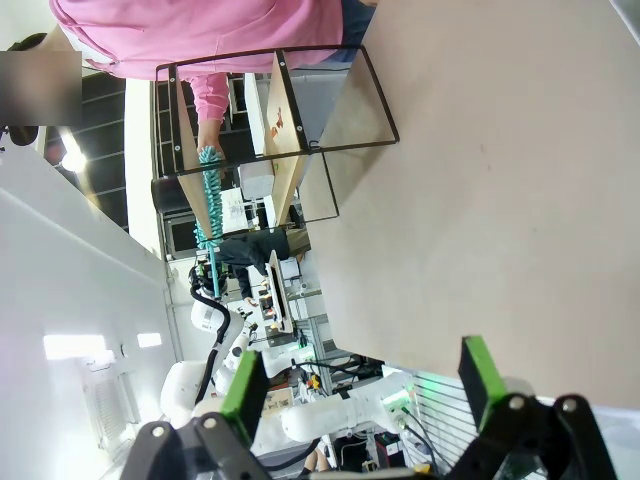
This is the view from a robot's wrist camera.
Q1. Of point (89, 422) and point (123, 274), which sits deeper in the scene?
A1. Probably point (123, 274).

Q2. How much distance separates the camera from point (80, 257)?
A2. Looks like 2.71 meters.

Q3. Judging by depth only, is point (240, 122) nearer to the viewer than point (29, 288)?
A3. No.

Q4. Distance of point (102, 300) from the lens?
A4. Roughly 3.02 meters.

Q5. the camera and point (431, 80) more than 0.2 meters apart?
A5. Yes.

Q6. Point (80, 257) from point (89, 422), distance?
A6. Somewhere around 1.43 meters.

